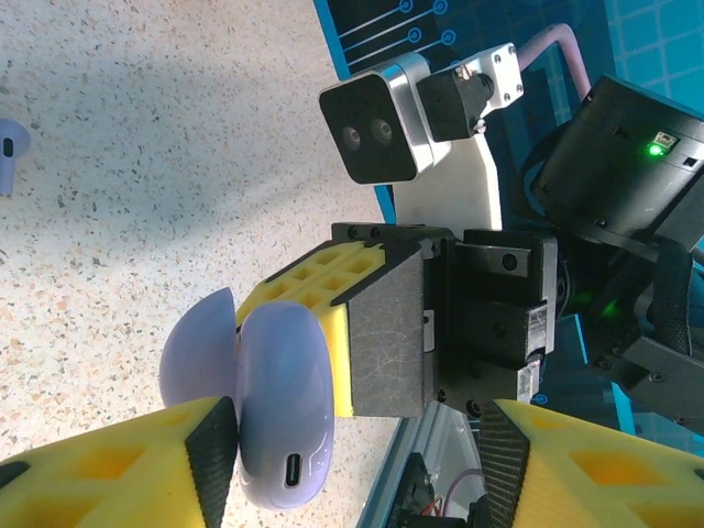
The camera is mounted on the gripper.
which one closer to camera, the surface at (351, 480) or the surface at (354, 268)? Reply in plain English.
Answer:
Of the surface at (351, 480) and the surface at (354, 268), nearest the camera position is the surface at (354, 268).
which one closer to camera, the open lilac charging case @ (284, 402) or the surface at (270, 202)? Reply in plain English.
Answer:
Of the open lilac charging case @ (284, 402) and the surface at (270, 202), nearest the camera position is the open lilac charging case @ (284, 402).
which one closer to camera, the surface at (505, 279) or the surface at (50, 70)? Reply in plain English.
Answer:
Of the surface at (505, 279) and the surface at (50, 70), nearest the camera position is the surface at (505, 279).
which one closer to camera, the surface at (200, 81) or the surface at (271, 449)? Reply in plain English.
Answer:
Of the surface at (200, 81) and the surface at (271, 449), nearest the camera position is the surface at (271, 449).
